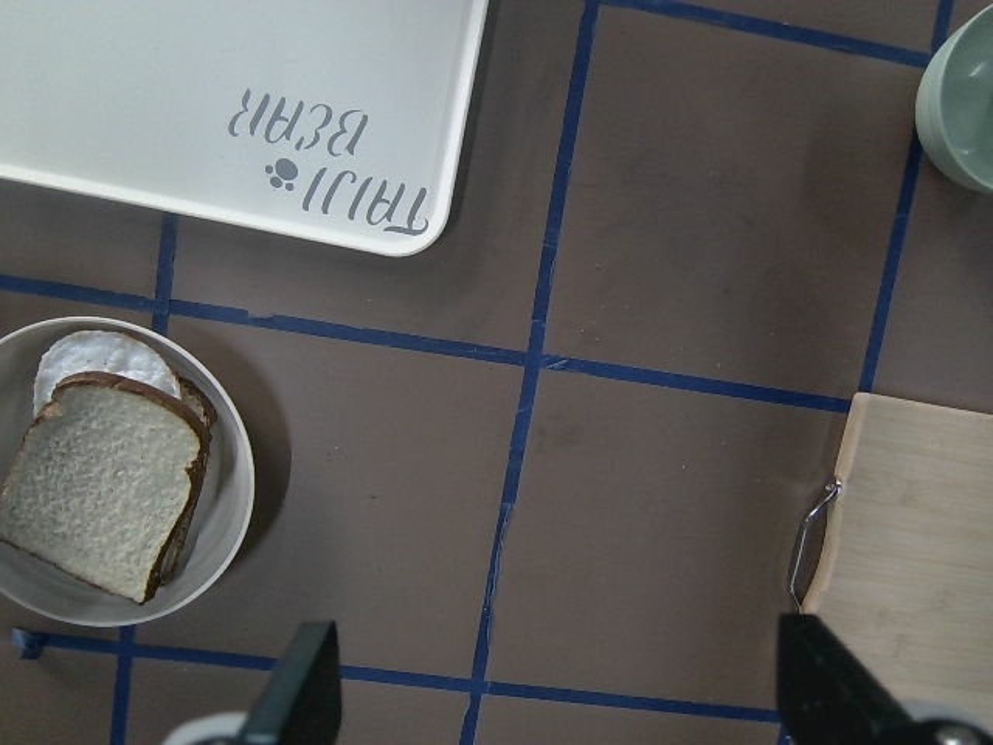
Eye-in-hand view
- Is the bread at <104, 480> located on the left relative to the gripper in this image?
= yes
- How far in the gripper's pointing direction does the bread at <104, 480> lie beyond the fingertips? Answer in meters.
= 0.278
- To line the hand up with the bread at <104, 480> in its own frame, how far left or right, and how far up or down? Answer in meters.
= left 0.255, down 0.039
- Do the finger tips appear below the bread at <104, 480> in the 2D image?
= yes
